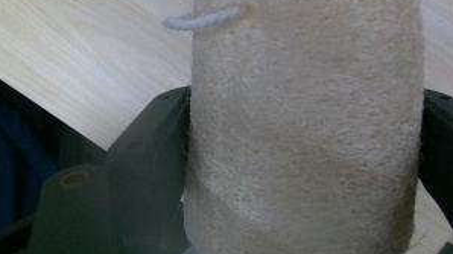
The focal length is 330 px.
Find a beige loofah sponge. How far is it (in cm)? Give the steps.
Position in the image: (306, 104)
Opposite edges: (192, 96), (423, 96)
Apparent size = 423 − 192 = 231 px
Real size ≈ 5.3 cm
Distance from the camera = focal length × real size / apparent size = 330 × 5.3 / 231 = 7.6 cm
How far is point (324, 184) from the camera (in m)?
0.072
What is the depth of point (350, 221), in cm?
7.4
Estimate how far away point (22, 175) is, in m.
0.296
